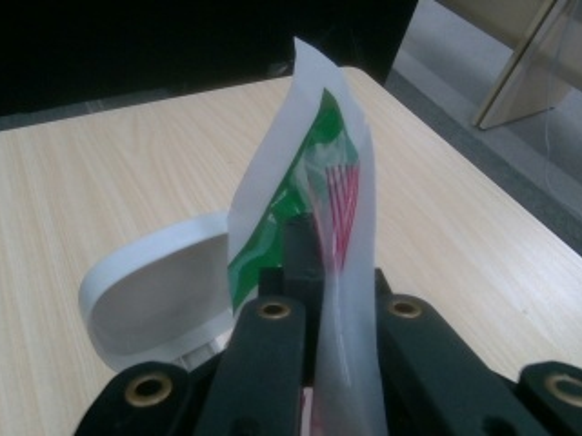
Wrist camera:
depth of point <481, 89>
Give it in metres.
1.899 metres from the camera.
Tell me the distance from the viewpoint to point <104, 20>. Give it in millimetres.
Estimated at 698 millimetres.
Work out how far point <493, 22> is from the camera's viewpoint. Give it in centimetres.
Roughly 149.0 centimetres from the viewpoint.
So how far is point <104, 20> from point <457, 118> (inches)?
About 57.2 inches apart.
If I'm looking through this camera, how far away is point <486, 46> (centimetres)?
That's 220.8 centimetres.
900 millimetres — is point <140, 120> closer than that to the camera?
Yes.
